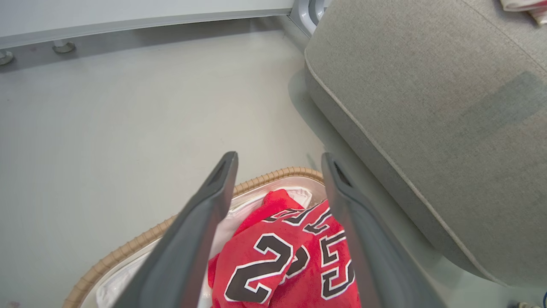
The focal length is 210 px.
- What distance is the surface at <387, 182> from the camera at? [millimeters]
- That's 395 mm.
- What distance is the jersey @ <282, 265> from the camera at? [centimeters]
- The jersey @ <282, 265> sits about 21.0 cm away.
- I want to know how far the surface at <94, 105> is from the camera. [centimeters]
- Looks like 36.3 cm.
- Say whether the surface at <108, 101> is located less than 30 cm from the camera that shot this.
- No
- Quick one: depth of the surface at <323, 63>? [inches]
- Maybe 15.1 in.
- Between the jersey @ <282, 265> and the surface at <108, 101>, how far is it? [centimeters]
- Roughly 40.9 cm.
